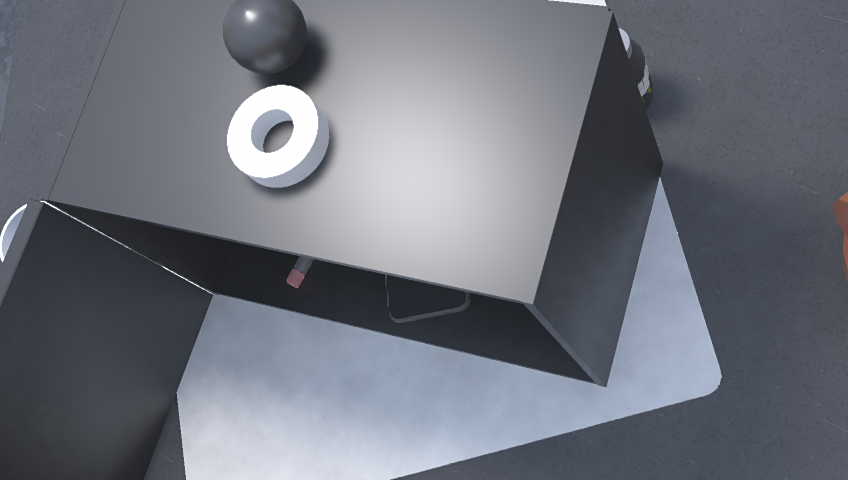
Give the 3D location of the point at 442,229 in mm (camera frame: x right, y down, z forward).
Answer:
(12, -7, 687)

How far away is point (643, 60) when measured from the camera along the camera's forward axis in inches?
35.02

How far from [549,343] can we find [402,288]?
0.453 ft

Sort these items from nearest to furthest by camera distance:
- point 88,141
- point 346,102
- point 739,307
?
point 346,102 → point 88,141 → point 739,307

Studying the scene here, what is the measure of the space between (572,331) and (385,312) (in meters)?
0.247

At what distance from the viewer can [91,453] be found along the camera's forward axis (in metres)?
0.910

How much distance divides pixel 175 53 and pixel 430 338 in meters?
0.318

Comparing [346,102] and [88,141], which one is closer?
[346,102]

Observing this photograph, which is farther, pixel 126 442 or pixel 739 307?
pixel 126 442

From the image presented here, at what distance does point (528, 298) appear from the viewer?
0.654 m

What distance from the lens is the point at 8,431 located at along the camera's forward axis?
2.676 ft

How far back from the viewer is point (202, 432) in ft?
3.229

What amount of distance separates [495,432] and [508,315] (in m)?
0.097

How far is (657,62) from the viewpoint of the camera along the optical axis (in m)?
0.958

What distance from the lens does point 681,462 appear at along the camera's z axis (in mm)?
845

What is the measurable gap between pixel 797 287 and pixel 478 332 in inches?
10.15

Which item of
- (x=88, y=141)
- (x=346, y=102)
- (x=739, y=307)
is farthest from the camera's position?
(x=739, y=307)

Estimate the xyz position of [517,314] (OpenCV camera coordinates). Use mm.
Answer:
(78, 62, 916)

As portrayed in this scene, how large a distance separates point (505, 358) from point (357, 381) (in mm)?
135

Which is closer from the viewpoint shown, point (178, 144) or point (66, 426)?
point (178, 144)

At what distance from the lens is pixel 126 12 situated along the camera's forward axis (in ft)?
2.723

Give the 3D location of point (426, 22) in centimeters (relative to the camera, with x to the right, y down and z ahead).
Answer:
(0.2, -14.7, 74.0)

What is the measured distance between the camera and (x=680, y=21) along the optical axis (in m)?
0.963
